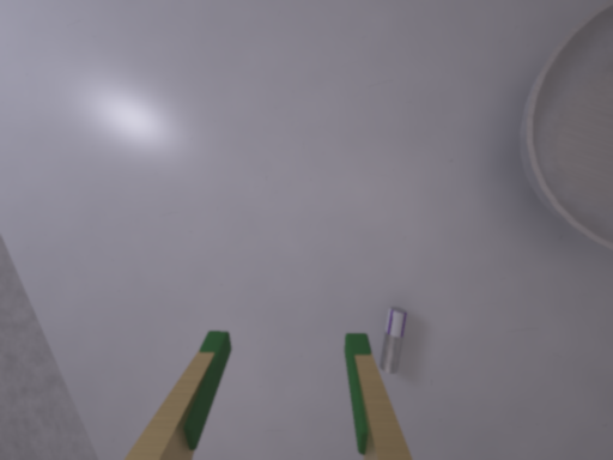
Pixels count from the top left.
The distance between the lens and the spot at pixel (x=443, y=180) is 21 cm.
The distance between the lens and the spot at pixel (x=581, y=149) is 19 cm.
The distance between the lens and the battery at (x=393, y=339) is 21 cm.
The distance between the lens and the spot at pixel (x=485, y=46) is 21 cm.
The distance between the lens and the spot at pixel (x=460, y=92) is 21 cm.
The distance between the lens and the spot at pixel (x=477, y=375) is 21 cm.
